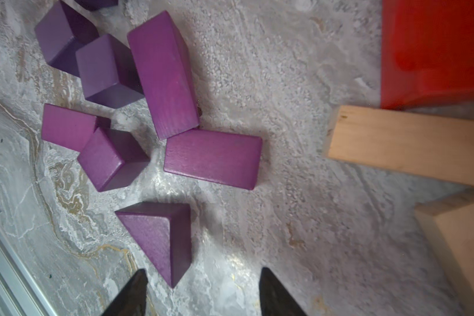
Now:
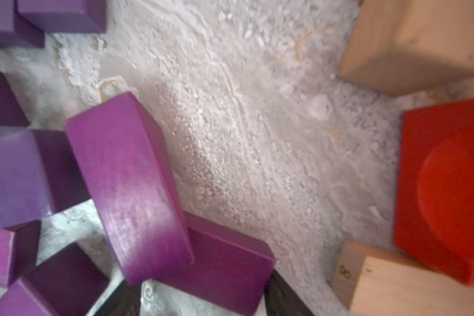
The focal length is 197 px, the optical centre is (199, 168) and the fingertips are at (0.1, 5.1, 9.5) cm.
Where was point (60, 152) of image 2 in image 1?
[125, 63]
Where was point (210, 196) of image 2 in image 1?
[219, 87]
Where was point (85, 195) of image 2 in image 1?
[137, 91]
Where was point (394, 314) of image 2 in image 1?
[370, 155]
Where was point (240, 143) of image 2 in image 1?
[241, 43]
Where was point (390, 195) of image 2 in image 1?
[376, 65]
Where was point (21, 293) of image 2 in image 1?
[98, 135]
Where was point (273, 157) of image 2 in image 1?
[267, 49]
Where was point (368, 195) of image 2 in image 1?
[353, 68]
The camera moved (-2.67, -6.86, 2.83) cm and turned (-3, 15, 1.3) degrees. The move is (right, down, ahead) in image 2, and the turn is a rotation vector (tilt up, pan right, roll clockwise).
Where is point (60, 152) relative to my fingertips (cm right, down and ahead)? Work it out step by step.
In image 1: (125, 63)
Lens distortion: small, but non-square pixels can throw off triangulation
Estimated depth ≈ 8.0 cm
Right of the camera = (x - centre x) · depth / focal length = (60 - 199) · 8.0 / 197 = -5.6 cm
Down from the camera = (y - centre y) · depth / focal length = (152 - 168) · 8.0 / 197 = -0.6 cm
Offset = (right, down, depth) - fingertips = (-5.6, -0.6, 8.0) - (0.1, 5.1, 9.5) = (-5.7, -5.7, -1.5) cm
Between the fingers? no
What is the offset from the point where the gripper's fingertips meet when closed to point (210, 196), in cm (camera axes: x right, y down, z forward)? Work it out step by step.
In image 1: (219, 87)
Lens distortion: small, but non-square pixels can throw off triangulation
Estimated depth ≈ 9.7 cm
Right of the camera = (x - centre x) · depth / focal length = (210 - 199) · 9.7 / 197 = 0.5 cm
Down from the camera = (y - centre y) · depth / focal length = (196 - 168) · 9.7 / 197 = 1.4 cm
Offset = (right, down, depth) - fingertips = (0.5, 1.4, 9.7) - (0.1, 5.1, 9.5) = (0.4, -3.7, 0.2) cm
Between the fingers? no
